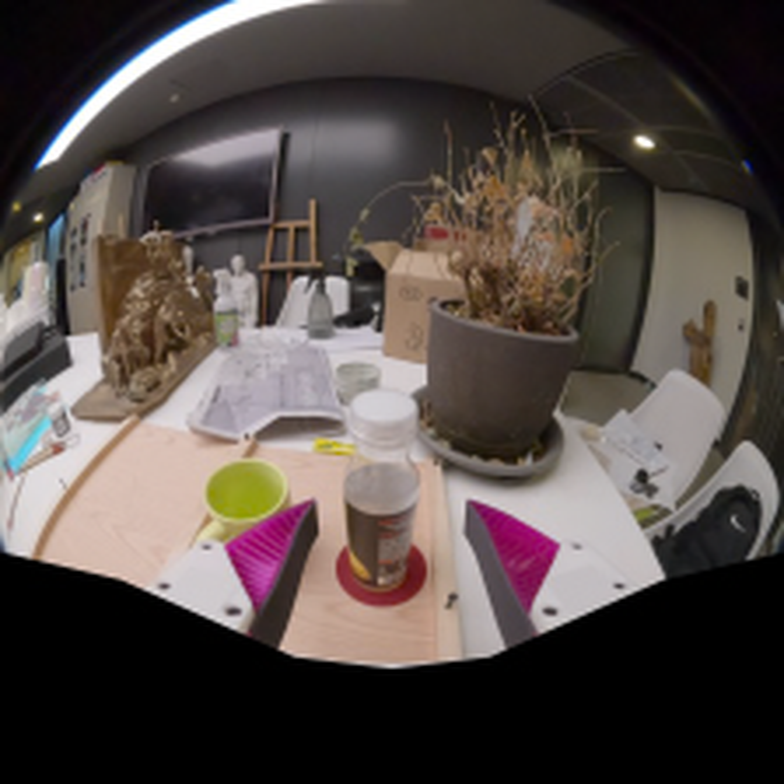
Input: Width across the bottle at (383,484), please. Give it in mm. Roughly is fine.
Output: 47 mm
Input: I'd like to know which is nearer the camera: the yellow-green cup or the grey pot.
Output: the yellow-green cup
